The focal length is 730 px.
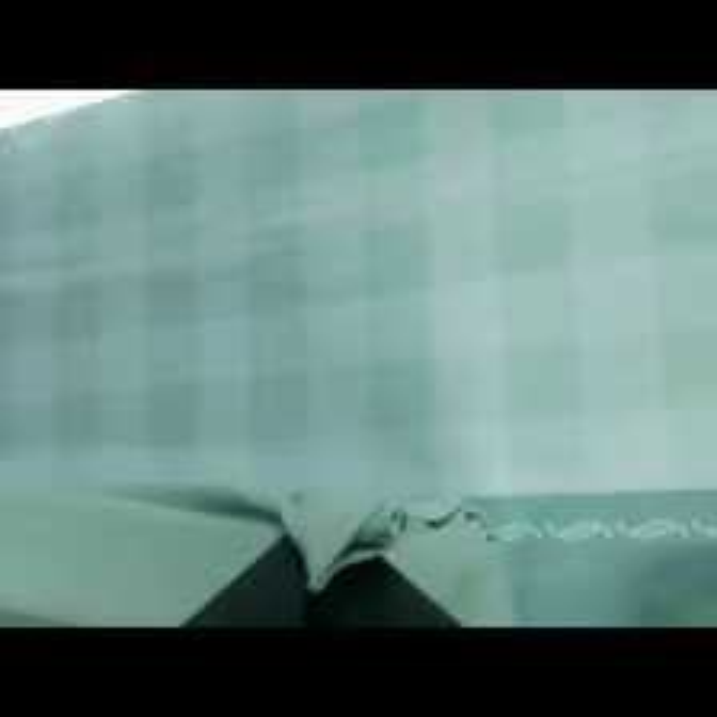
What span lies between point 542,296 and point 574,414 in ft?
0.233

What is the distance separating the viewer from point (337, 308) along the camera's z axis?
47.0cm

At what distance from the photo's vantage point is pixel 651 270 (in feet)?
1.326

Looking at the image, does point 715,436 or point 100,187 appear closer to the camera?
point 715,436

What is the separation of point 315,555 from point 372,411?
0.936 ft

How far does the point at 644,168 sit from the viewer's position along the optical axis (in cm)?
40.9

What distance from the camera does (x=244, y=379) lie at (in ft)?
1.607

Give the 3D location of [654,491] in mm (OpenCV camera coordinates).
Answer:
(182, 49, 390)

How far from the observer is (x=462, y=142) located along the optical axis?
44.9 centimetres

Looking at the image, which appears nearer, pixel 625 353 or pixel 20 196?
pixel 625 353

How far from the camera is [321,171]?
0.482m

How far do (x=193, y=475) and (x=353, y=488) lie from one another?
0.113 m

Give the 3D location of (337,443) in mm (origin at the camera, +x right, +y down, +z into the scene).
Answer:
(17, 28, 462)

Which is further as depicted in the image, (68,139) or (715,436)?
(68,139)

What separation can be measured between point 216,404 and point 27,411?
15.5cm

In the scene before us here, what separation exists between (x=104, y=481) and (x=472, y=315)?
0.910ft

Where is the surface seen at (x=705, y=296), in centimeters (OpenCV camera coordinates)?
(21.0, -5.5, 39.2)

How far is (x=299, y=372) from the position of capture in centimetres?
47.6

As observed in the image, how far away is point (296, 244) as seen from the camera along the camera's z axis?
48.4 centimetres

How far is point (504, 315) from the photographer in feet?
1.418

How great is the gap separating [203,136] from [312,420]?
0.217 meters
